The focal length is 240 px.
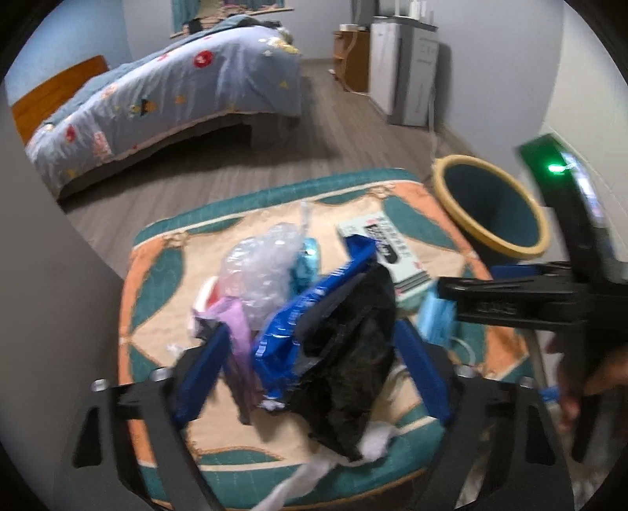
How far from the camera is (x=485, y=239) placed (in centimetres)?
28.0

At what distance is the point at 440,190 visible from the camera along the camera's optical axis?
0.332 meters

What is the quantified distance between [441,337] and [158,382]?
0.229m

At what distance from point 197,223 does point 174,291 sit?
0.367 ft

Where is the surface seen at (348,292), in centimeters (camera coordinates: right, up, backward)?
(2.3, -2.2, -16.0)

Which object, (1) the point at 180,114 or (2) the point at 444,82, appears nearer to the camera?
(1) the point at 180,114

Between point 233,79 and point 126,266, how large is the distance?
71.6 centimetres

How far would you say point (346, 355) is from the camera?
0.141 meters

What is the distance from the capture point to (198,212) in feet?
1.139

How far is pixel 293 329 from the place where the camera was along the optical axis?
143mm

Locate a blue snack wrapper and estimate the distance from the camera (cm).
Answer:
(280, 346), 13.6 cm

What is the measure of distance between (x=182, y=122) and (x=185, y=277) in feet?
2.543

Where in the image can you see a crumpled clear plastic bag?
[258,267]

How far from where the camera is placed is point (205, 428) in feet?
0.607

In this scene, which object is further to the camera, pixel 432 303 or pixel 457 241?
pixel 457 241

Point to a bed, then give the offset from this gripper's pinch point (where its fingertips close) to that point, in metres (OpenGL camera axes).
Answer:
[164,94], offset (-0.575, 0.665, -0.499)

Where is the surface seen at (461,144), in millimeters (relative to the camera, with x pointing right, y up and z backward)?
(669, 522, -862)

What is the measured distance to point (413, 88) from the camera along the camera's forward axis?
0.892 metres

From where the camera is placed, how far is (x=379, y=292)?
0.179m

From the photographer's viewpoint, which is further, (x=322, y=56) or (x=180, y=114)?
(x=322, y=56)

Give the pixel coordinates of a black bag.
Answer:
[349,354]
